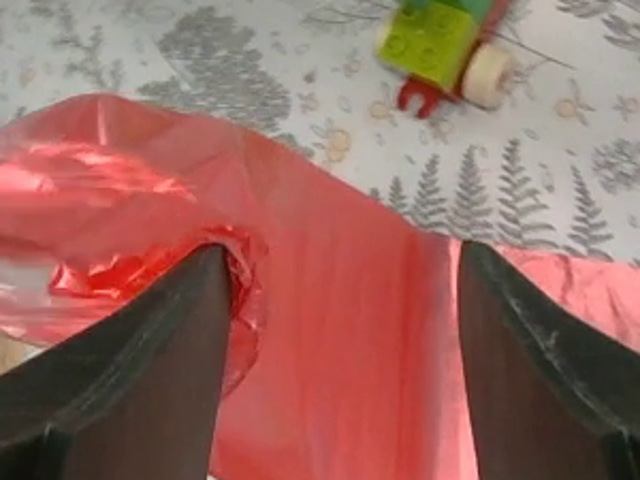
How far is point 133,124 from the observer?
17.3 centimetres

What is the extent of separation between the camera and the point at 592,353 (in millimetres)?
96

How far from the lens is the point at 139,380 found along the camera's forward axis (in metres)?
0.091

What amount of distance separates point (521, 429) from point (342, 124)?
318mm

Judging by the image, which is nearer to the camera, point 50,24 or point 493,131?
point 493,131

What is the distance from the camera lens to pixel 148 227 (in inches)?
6.51

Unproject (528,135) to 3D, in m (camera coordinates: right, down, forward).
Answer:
(0.093, -0.047, 0.371)

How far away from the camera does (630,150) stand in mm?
353

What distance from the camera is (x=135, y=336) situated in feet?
0.337

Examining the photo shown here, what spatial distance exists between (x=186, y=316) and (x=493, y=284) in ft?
0.146

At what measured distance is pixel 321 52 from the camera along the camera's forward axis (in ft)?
1.359

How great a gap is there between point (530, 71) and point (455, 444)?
0.167m

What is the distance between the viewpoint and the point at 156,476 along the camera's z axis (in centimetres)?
10.0

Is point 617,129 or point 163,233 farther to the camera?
point 617,129

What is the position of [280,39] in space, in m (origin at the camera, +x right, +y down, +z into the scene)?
(-0.020, -0.103, 0.424)

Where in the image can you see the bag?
(350,340)

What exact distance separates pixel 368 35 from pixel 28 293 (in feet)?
0.903

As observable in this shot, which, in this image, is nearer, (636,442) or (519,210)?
(636,442)
